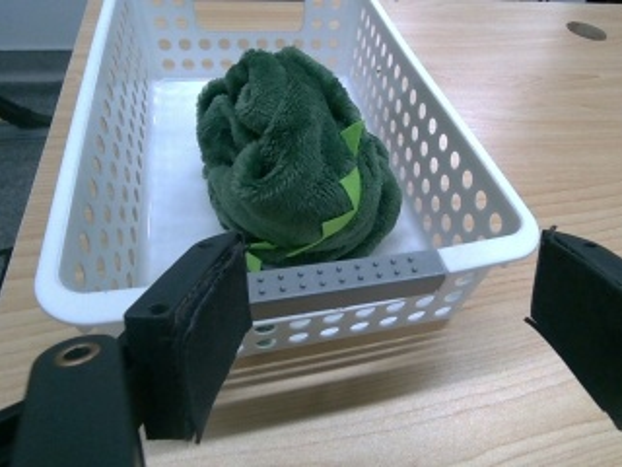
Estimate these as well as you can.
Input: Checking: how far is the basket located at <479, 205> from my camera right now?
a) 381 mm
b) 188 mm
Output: b
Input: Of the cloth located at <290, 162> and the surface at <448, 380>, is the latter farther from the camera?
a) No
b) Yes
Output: b
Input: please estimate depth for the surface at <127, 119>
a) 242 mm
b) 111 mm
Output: a
